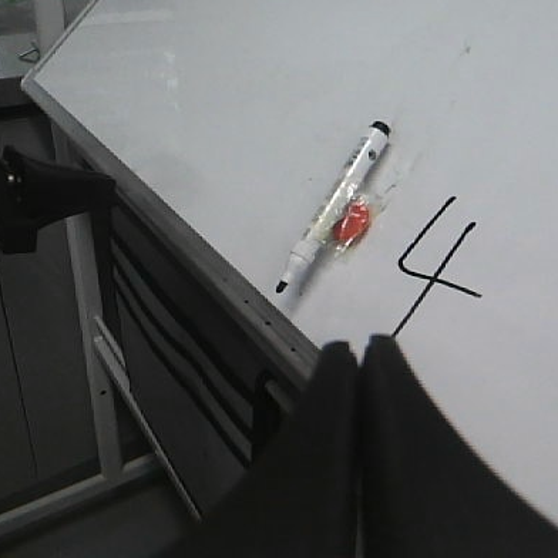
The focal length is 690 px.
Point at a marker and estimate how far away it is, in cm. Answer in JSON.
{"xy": [372, 145], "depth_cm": 47.5}
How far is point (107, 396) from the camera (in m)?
1.283
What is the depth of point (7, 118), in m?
1.001
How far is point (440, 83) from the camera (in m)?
0.476
